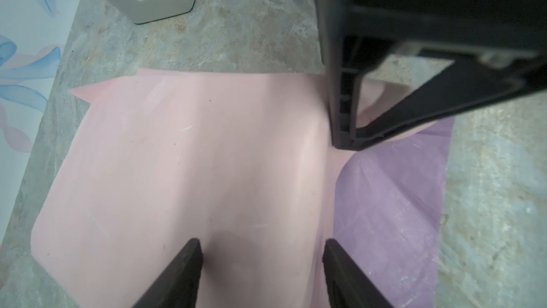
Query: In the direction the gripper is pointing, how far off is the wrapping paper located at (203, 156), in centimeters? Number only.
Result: 3.7
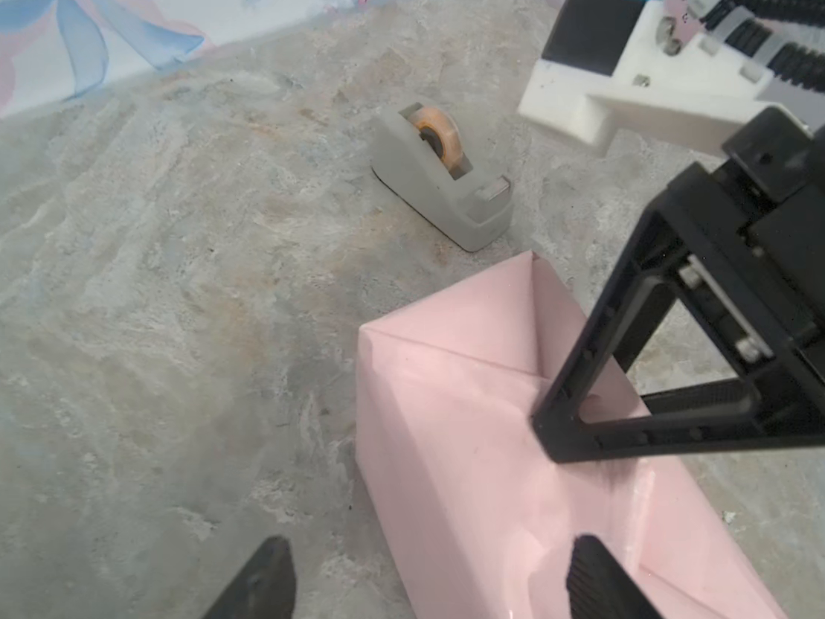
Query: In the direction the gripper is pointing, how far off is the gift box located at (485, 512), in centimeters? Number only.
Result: 4.0
